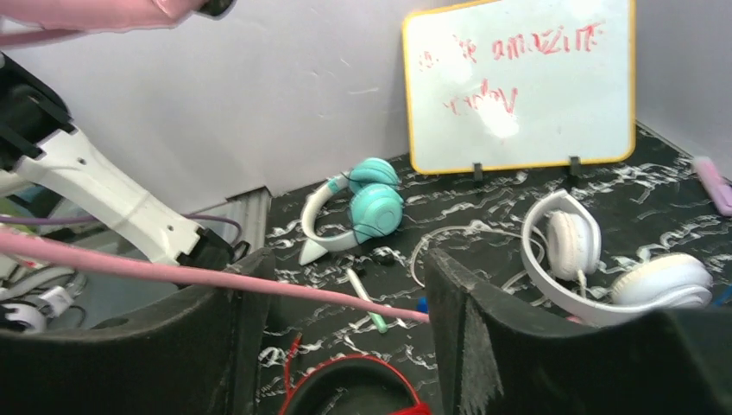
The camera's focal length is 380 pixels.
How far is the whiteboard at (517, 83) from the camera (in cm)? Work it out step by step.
True size ≈ 35.2 cm
Opposite edges: (406, 90), (634, 77)
Size in the image = √((634 − 406)² + (90 − 77)²) = 228 px
Distance from the camera = focal length × true size / size in the image = 380 × 35.2 / 228 = 58.7 cm
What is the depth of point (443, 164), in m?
0.669
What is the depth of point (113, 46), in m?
0.612
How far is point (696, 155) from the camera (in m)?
0.576
